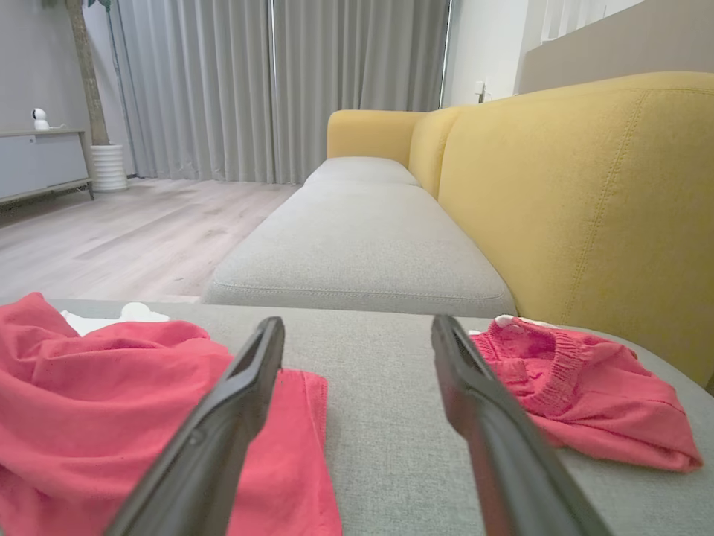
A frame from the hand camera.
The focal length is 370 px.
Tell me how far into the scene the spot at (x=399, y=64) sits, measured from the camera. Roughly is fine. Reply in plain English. Estimated at 3340 mm.
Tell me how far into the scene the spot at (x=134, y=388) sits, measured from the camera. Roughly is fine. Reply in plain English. Estimated at 222 mm.
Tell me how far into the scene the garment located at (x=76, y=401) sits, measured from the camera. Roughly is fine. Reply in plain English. Estimated at 206 mm.
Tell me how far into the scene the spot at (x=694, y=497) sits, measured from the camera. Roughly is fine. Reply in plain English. Estimated at 221 mm.
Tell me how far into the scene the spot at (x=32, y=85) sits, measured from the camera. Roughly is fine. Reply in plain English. Estimated at 2441 mm.
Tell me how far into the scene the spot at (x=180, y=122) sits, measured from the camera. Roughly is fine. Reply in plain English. Estimated at 3590 mm.
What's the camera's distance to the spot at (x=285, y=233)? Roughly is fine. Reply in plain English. The camera is 792 mm from the spot at (x=285, y=233).
